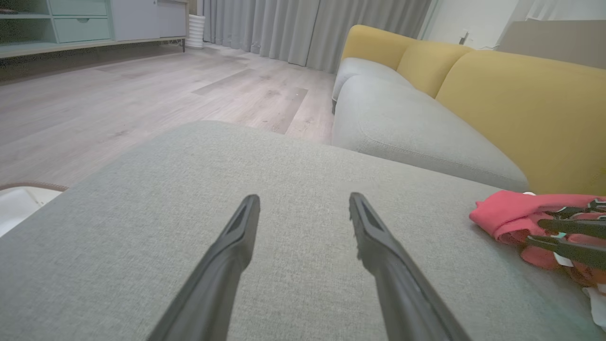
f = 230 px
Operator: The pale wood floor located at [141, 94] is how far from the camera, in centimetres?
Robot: The pale wood floor located at [141, 94] has a depth from the camera of 136.4 centimetres.
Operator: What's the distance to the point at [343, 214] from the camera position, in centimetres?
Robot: From the lens, the point at [343, 214] is about 27.6 centimetres away.
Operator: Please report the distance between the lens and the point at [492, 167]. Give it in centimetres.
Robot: The camera is separated from the point at [492, 167] by 65.4 centimetres.
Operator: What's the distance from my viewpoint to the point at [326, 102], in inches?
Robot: From the viewpoint of this photo, the point at [326, 102] is 82.8 inches away.
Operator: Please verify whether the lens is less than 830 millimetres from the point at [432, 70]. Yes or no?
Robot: no
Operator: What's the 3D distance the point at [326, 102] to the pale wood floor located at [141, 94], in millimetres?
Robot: From the point at [326, 102] to the pale wood floor located at [141, 94] it is 1411 millimetres.
